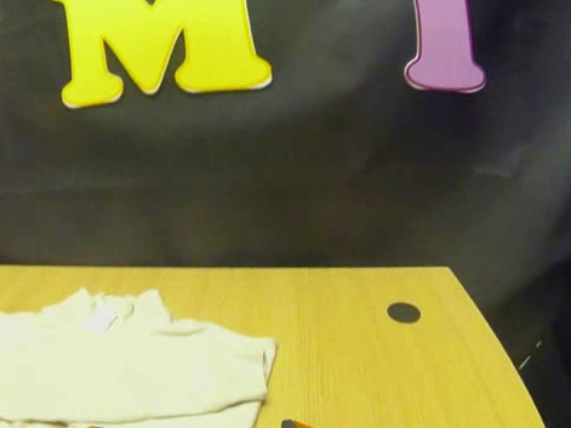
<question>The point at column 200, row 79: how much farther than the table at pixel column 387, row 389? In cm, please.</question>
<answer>Around 17.6 cm.</answer>
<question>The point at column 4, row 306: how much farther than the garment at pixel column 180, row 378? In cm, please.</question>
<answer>Around 14.9 cm.</answer>
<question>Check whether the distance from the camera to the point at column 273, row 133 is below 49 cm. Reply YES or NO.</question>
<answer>NO.</answer>
